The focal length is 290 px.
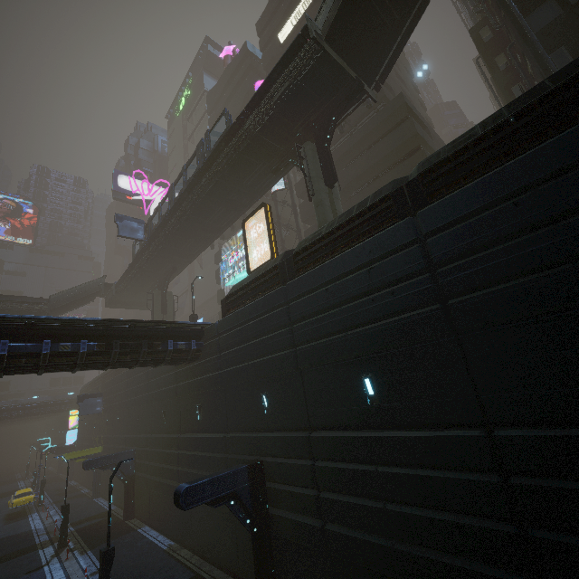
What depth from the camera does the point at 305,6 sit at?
3127 cm

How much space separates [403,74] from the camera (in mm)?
33688

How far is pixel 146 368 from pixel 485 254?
25755mm

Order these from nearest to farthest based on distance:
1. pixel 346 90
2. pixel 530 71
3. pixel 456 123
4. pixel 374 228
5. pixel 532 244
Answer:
pixel 532 244, pixel 374 228, pixel 346 90, pixel 530 71, pixel 456 123

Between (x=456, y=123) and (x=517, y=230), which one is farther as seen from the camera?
(x=456, y=123)

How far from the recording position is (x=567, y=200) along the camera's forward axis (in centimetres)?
618

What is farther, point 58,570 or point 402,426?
point 58,570

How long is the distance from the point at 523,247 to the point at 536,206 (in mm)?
941

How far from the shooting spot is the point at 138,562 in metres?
15.9

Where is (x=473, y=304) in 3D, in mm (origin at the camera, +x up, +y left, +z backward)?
(-374, -4616, -7258)

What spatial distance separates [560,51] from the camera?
14484 millimetres

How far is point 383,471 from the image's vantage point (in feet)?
27.8

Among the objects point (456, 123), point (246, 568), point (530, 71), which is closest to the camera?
point (246, 568)

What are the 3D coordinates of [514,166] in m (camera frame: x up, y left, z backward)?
(2.94, -5.40, -6.95)

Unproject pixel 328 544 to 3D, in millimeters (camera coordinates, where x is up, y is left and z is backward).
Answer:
(-8405, -1299, -9555)

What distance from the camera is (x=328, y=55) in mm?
14414

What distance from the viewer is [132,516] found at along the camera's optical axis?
2272cm

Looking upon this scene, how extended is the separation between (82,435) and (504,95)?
62663 mm

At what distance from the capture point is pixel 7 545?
21.4 metres

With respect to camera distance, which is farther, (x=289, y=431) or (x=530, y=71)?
(x=530, y=71)

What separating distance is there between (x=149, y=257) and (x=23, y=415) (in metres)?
40.0

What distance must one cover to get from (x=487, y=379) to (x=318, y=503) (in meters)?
7.21

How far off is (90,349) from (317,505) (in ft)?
39.1
